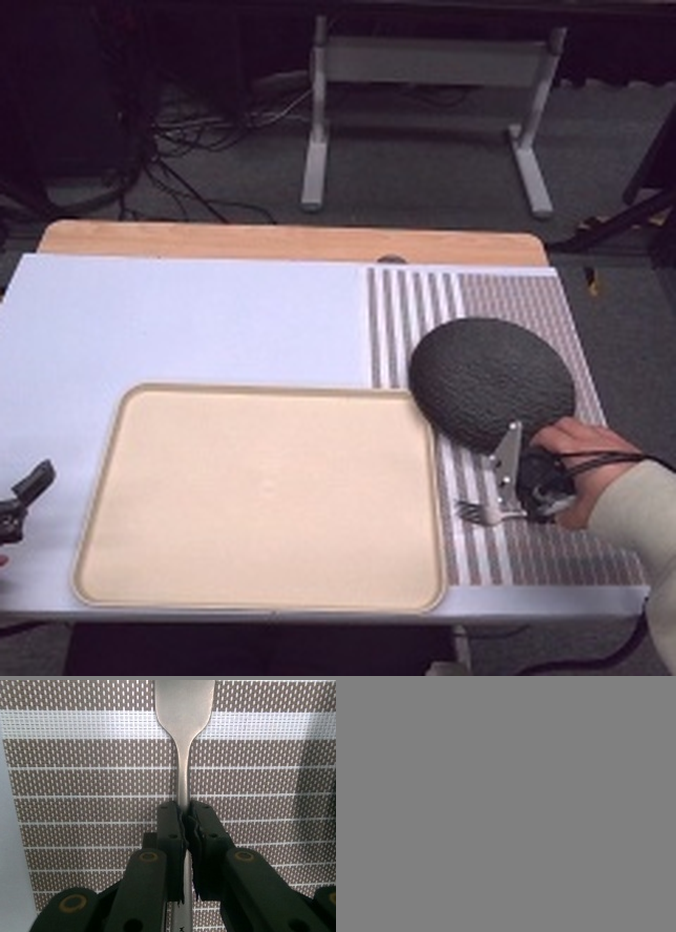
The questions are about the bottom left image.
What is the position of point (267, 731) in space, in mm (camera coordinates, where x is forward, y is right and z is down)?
(99, 43, -32)

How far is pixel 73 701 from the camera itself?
3.55 inches

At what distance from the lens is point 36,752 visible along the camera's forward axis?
0.096 metres

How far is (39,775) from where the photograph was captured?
99mm

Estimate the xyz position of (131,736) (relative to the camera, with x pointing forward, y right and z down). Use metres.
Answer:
(0.096, -0.015, -0.030)

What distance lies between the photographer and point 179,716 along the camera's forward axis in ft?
0.306

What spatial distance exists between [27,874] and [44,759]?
62 millimetres

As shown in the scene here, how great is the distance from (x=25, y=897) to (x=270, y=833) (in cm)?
13.3

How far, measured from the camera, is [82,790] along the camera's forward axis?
0.338 ft

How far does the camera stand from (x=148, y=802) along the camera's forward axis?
0.350ft

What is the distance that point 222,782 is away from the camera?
0.105 meters

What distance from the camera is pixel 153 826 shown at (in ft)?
0.365

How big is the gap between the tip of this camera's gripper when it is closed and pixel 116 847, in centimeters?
3.5

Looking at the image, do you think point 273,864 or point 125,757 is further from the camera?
point 273,864

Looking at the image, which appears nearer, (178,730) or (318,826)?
(178,730)

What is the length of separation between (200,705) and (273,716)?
0.106ft

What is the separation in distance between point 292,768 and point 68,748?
0.328 ft

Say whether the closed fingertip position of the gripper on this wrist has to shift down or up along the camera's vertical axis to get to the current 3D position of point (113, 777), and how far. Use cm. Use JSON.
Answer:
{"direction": "up", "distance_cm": 1.9}

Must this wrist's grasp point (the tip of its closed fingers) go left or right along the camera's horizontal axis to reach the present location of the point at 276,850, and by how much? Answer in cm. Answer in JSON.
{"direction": "right", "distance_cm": 5.0}

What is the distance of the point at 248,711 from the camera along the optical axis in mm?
96

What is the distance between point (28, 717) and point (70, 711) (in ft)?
0.057

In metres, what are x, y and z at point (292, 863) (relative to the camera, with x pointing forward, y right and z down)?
(0.122, 0.066, 0.030)

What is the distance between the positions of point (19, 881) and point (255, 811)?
126mm

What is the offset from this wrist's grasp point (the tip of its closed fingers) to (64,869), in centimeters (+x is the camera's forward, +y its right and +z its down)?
(0.4, -6.0, 2.6)
